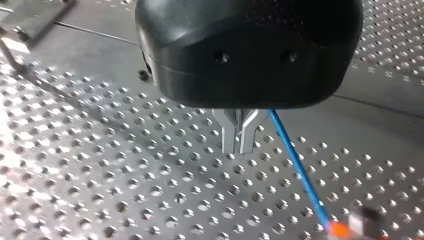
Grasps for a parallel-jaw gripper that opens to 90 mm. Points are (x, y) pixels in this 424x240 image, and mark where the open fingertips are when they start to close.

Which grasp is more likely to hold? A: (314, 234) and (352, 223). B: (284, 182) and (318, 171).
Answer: B

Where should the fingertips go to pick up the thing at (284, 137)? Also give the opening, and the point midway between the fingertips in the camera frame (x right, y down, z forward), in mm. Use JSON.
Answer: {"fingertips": [[286, 184], [317, 172]], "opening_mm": 31, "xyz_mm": [74, 44, 258]}

